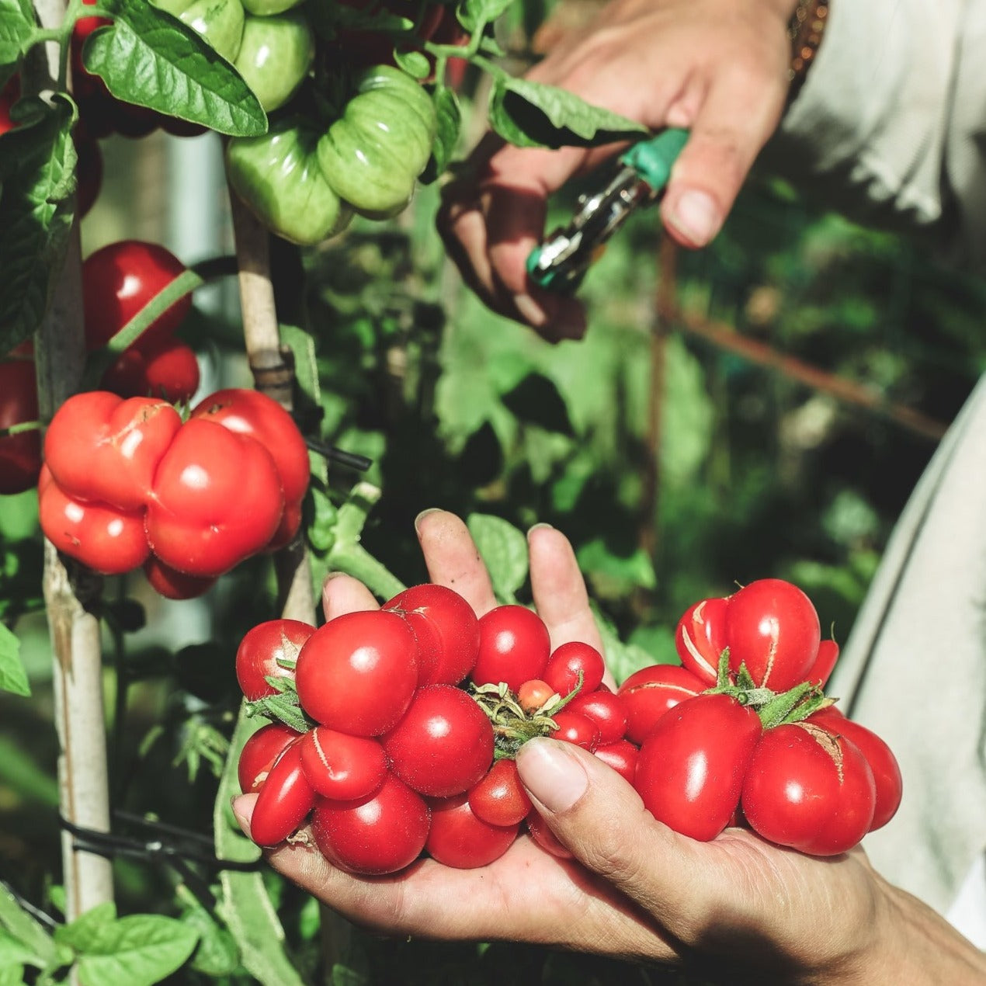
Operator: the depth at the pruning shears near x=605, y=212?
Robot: 52.3 cm
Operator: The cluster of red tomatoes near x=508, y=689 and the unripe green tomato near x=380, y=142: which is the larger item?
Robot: the cluster of red tomatoes
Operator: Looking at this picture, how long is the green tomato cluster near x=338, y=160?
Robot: 5.5 cm
